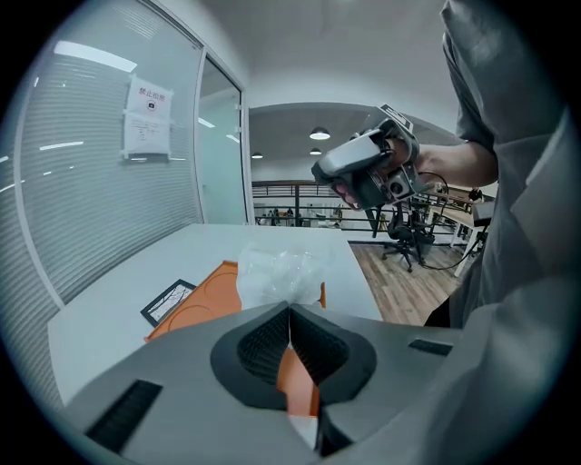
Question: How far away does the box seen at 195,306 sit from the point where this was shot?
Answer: In camera coordinates, the box seen at 195,306 has a depth of 200 millimeters.

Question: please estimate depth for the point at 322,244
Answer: The point at 322,244 is at a depth of 571 millimeters.

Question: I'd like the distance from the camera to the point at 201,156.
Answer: The estimated depth of the point at 201,156 from the camera is 924 millimeters.

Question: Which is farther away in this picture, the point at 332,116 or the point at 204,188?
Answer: Of the point at 332,116 and the point at 204,188, the more remote from the camera is the point at 332,116.

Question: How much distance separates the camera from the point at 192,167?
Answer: The point at 192,167 lies at roughly 870 millimeters from the camera.

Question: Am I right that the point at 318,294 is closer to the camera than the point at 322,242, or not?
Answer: Yes

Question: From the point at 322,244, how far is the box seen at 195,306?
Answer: The actual distance between the point at 322,244 and the box seen at 195,306 is close to 489 millimeters.

